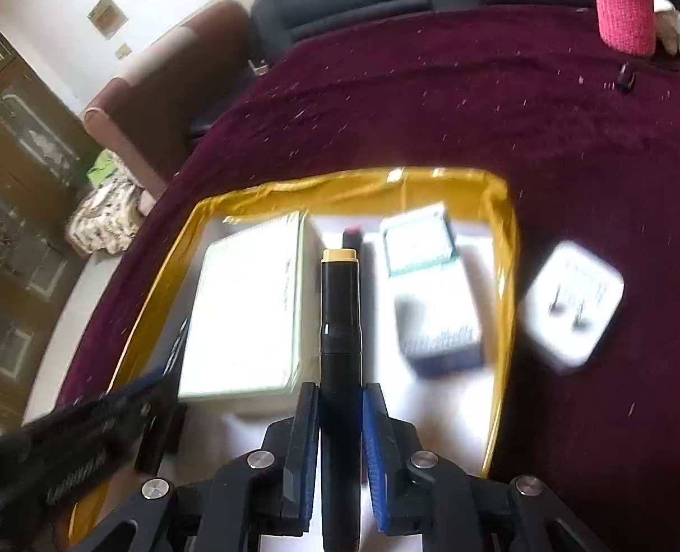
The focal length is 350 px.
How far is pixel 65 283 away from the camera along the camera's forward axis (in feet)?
7.687

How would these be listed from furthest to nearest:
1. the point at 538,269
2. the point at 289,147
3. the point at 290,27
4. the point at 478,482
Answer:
1. the point at 290,27
2. the point at 289,147
3. the point at 538,269
4. the point at 478,482

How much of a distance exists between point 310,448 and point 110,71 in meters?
2.988

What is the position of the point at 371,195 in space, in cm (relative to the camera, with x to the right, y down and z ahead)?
(1.8, -4.7, 19.8)

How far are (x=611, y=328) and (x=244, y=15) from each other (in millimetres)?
1955

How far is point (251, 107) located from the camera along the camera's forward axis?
447 mm

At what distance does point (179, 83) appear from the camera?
117.2 cm

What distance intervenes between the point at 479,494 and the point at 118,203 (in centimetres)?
206.7

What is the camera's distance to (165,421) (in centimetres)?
16.8

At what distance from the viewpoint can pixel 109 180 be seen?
2016 mm

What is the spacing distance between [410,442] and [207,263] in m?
0.166

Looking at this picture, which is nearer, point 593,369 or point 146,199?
point 593,369

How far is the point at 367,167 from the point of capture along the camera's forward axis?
0.269 metres

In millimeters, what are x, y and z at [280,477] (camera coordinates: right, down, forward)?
(-15, 50, 75)

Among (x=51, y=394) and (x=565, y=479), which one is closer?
(x=565, y=479)

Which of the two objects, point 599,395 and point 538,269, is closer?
point 599,395

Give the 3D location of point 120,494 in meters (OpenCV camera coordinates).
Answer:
(-0.163, 0.157, 0.177)

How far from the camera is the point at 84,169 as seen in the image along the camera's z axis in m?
2.461

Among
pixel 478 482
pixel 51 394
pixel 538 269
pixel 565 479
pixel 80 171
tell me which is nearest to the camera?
pixel 478 482

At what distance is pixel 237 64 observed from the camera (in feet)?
4.594

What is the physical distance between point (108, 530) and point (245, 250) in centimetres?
16.5

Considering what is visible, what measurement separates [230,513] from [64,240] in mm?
3378

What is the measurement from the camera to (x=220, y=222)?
26.3 centimetres
